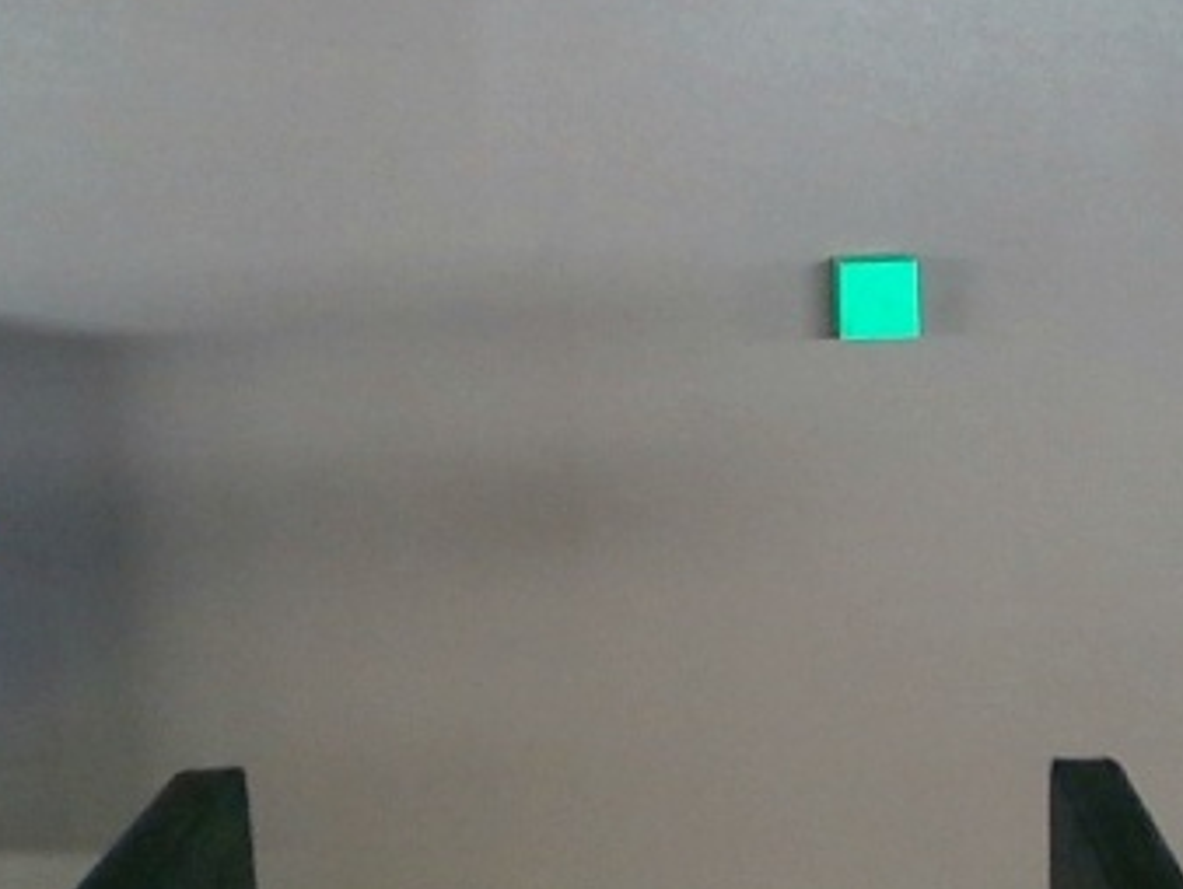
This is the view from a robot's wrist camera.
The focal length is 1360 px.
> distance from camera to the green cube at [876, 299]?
60.6 cm.
